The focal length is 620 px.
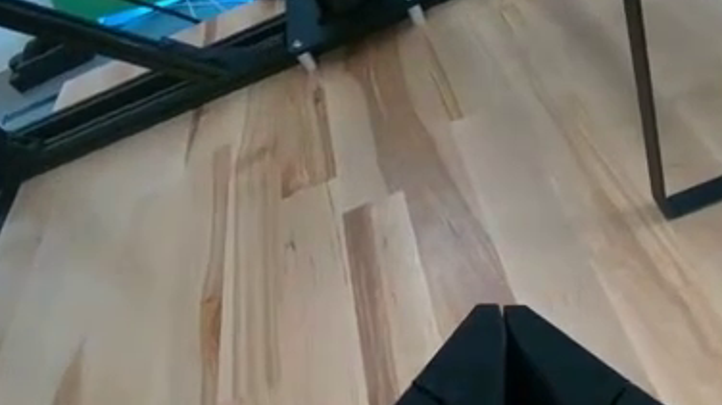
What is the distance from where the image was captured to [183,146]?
1.892 feet

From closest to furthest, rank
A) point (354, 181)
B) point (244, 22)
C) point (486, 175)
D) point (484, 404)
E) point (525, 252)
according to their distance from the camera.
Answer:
1. point (484, 404)
2. point (525, 252)
3. point (486, 175)
4. point (354, 181)
5. point (244, 22)

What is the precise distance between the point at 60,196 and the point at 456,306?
1.377 ft

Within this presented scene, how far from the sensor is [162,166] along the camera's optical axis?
569 millimetres

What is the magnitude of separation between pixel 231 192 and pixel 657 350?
1.102 ft

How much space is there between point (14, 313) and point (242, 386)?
0.782ft

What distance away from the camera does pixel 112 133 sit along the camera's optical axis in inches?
24.83

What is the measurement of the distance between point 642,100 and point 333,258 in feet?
0.69

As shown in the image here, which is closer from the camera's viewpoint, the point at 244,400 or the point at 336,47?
the point at 244,400

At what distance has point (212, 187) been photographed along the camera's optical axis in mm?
513

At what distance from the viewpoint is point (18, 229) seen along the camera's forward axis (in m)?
0.59

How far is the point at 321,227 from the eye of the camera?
1.401 feet

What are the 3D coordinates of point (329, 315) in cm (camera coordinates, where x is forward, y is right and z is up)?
(36.9, -1.7, -6.6)

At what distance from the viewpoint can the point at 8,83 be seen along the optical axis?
339.4cm

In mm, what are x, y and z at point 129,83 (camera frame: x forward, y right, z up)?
(669, -229, 119)

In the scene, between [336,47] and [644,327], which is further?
[336,47]

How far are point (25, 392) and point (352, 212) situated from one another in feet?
0.79

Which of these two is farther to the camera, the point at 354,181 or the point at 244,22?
the point at 244,22

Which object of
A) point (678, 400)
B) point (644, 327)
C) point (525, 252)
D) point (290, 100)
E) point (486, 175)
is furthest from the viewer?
point (290, 100)

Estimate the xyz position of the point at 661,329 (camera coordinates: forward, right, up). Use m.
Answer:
(0.276, 0.142, -0.060)

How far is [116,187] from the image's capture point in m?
0.57

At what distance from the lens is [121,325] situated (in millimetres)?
442

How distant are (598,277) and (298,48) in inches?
14.11
